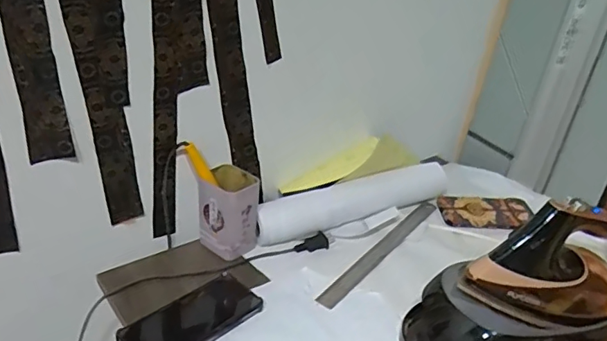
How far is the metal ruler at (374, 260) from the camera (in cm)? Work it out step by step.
Edge pixels: (322, 305), (431, 203)
Real span ≈ 23.3 cm
Span in pixels = √((431 − 322)² + (305 − 203)²) = 149 px
Focal length ≈ 530 px
Distance from the camera = focal length × real span ÷ span in pixels = 530 × 23.3 ÷ 149 = 82.9 cm
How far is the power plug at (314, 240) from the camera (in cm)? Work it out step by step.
Edge pixels: (293, 248), (330, 240)
Real span ≈ 5.7 cm
Span in pixels = √((330 − 293)² + (248 − 240)²) = 38 px
Distance from the camera = focal length × real span ÷ span in pixels = 530 × 5.7 ÷ 38 = 79.5 cm
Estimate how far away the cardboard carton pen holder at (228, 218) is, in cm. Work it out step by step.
Edge pixels: (226, 164), (232, 260)
Real span ≈ 14.0 cm
Span in pixels = √((232 − 226)² + (260 − 164)²) = 96 px
Distance from the camera = focal length × real span ÷ span in pixels = 530 × 14.0 ÷ 96 = 77.3 cm
